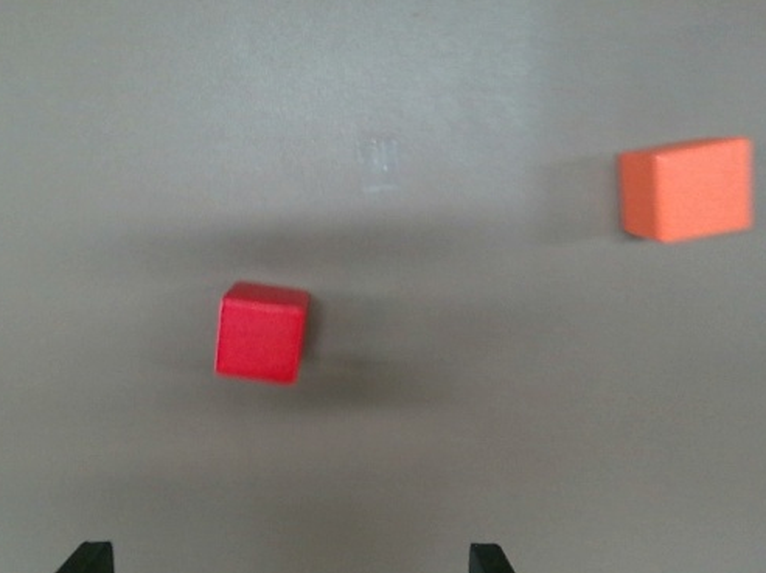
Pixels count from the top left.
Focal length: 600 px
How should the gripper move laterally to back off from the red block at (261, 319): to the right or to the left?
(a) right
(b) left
(a) right
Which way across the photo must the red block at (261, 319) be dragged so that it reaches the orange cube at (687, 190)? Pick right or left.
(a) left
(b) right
(b) right
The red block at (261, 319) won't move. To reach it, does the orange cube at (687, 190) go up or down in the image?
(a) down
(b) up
(a) down
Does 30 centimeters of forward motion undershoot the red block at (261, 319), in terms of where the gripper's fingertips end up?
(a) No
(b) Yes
(a) No
